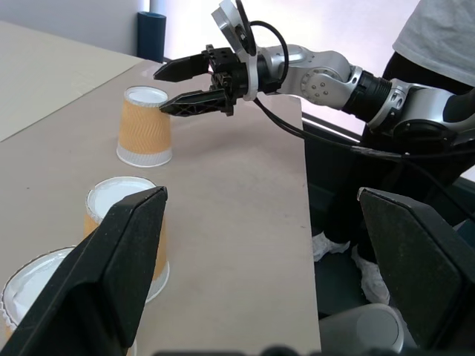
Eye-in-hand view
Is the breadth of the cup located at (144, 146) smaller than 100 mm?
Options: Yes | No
Yes

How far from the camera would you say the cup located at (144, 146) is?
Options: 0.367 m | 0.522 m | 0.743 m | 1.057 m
0.367 m

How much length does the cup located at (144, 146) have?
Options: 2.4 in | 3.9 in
3.9 in

